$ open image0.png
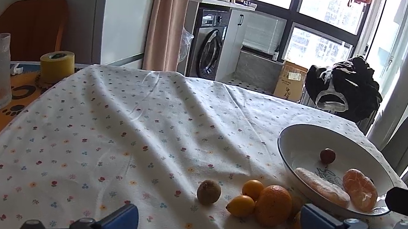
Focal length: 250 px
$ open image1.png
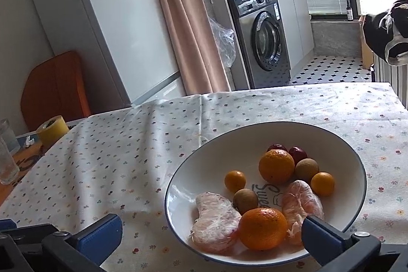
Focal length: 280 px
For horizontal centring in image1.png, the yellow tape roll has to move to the right.
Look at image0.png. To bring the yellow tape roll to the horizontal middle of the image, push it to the right.
